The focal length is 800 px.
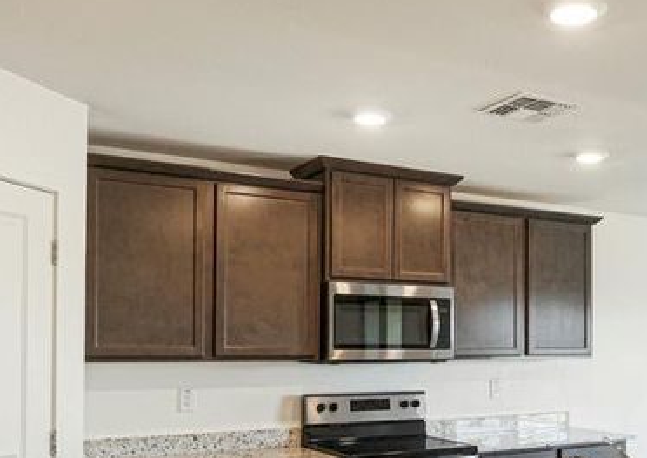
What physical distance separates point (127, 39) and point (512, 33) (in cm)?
125

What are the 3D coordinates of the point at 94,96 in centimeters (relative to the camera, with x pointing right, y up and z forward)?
(-87, 50, 349)

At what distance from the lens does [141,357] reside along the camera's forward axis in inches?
154

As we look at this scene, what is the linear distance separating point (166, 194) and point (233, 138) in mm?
412

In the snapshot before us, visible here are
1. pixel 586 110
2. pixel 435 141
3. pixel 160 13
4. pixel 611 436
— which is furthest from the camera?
pixel 611 436

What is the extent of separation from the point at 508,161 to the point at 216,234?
1.58 m

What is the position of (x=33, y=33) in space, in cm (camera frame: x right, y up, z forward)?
(-89, 60, 288)

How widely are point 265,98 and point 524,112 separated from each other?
1.07 m

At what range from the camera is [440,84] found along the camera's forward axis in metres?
3.12

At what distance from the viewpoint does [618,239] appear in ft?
18.7

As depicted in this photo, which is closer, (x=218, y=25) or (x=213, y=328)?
(x=218, y=25)

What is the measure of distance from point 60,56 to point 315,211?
5.21 feet

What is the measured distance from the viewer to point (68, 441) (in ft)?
10.9

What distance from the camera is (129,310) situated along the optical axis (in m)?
3.88

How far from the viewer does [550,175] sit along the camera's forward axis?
15.2ft

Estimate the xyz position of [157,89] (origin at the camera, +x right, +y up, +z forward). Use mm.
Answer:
(-614, 517, 3373)

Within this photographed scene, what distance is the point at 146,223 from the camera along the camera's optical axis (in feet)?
12.9

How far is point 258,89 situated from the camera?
3.30m

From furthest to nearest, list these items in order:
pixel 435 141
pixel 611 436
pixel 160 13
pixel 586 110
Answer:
pixel 611 436 → pixel 435 141 → pixel 586 110 → pixel 160 13

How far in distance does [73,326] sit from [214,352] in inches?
32.6

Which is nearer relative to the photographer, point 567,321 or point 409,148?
point 409,148

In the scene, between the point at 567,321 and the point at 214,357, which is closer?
the point at 214,357

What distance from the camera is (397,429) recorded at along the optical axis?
4622mm
